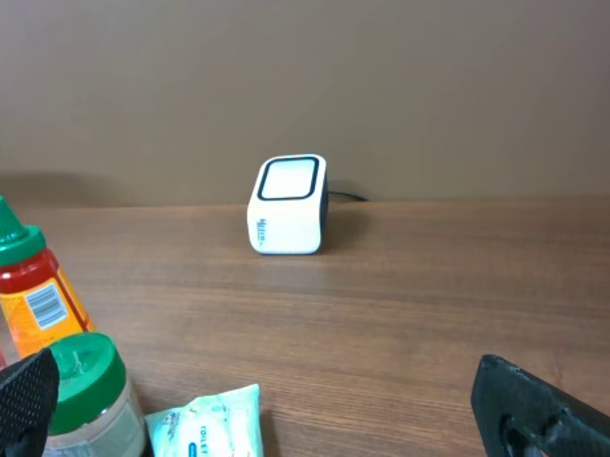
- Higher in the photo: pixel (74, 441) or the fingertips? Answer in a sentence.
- The fingertips are higher in the photo.
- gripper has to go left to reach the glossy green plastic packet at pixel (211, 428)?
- Yep.
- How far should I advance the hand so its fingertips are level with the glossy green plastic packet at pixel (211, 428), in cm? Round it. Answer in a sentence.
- The approach depth from the fingertips to the glossy green plastic packet at pixel (211, 428) is about 12 cm.
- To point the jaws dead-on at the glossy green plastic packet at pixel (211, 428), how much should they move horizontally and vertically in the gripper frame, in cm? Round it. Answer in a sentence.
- The alignment correction needed for the glossy green plastic packet at pixel (211, 428) in the gripper frame is 3 cm left and 16 cm down.
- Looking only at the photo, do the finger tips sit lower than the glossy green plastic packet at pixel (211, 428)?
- Nope.
